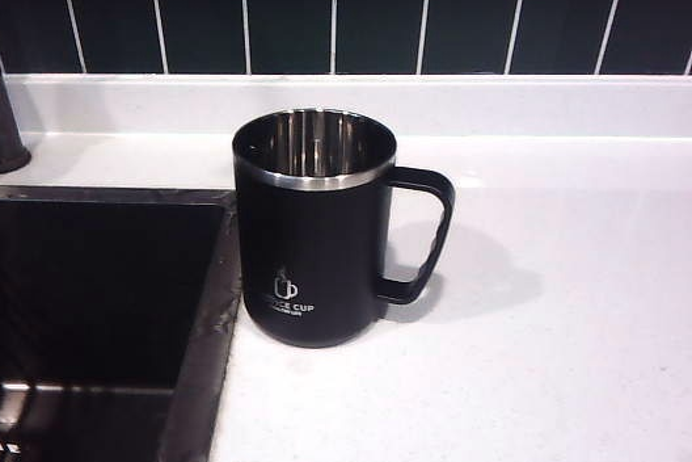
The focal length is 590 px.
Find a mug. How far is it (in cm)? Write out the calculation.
Location: (282, 150)
Opposite edges: (339, 110), (355, 334)
Apparent size = sqrt((355 - 339)^2 + (334 - 110)^2) = 225 px
Actual size: about 12.6 cm
Distance = focal length * actual size / apparent size = 590 * 12.6 / 225 = 33.0 cm
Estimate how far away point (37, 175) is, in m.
0.51
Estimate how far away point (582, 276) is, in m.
0.39
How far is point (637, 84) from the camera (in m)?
0.52
